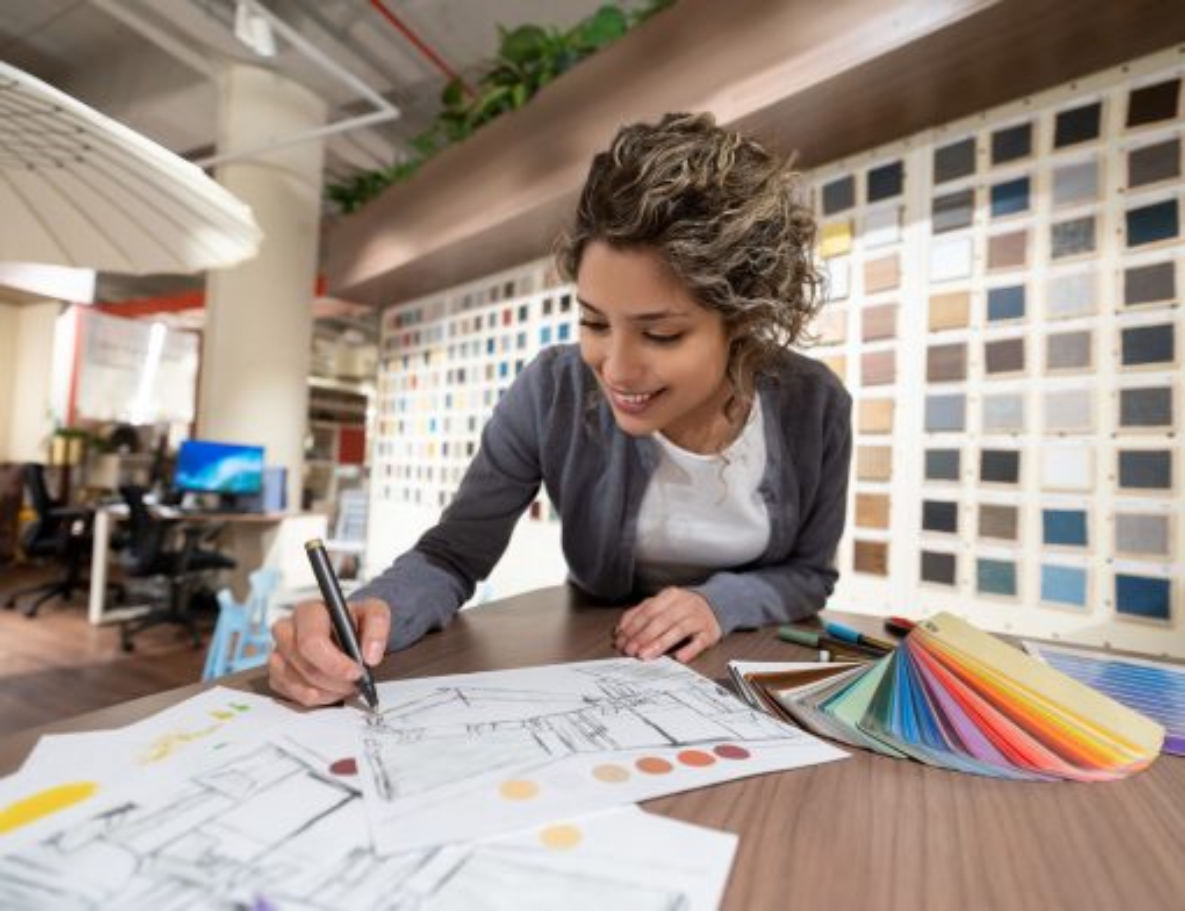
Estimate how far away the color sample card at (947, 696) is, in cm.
45.8
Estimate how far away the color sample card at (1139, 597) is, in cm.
121.0
